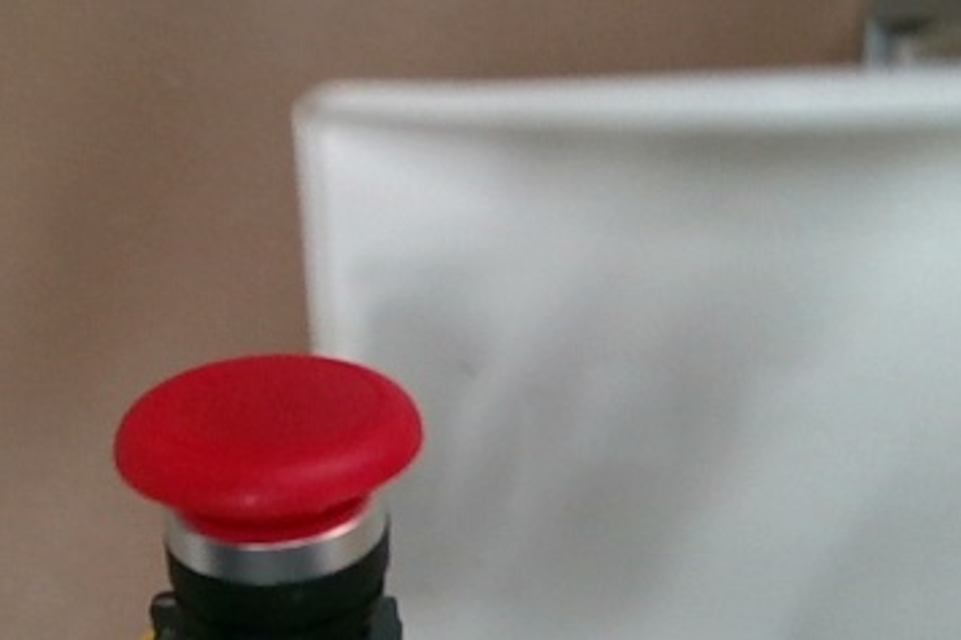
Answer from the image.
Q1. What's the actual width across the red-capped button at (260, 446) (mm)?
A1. 39 mm.

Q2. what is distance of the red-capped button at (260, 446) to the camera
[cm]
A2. 13.1 cm.

